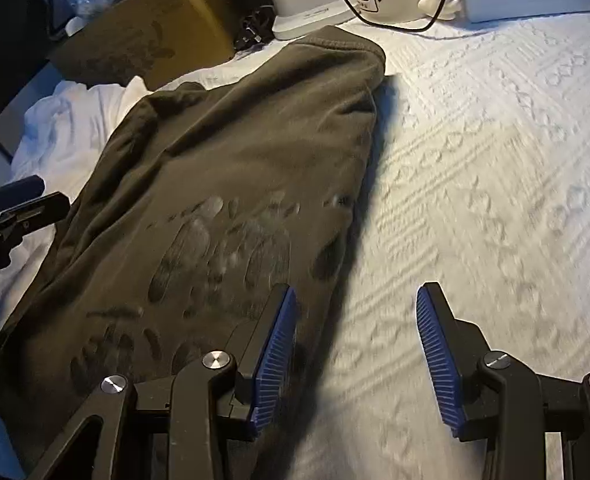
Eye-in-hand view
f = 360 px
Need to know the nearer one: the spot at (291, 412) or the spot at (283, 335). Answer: The spot at (283, 335)
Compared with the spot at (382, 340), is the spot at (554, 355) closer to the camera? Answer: Yep
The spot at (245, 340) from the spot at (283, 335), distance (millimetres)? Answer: 14 mm
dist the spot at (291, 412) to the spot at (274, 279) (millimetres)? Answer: 60 mm
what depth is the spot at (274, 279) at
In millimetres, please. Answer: 164 mm
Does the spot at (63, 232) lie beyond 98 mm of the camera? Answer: Yep
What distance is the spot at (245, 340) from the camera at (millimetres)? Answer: 95 mm
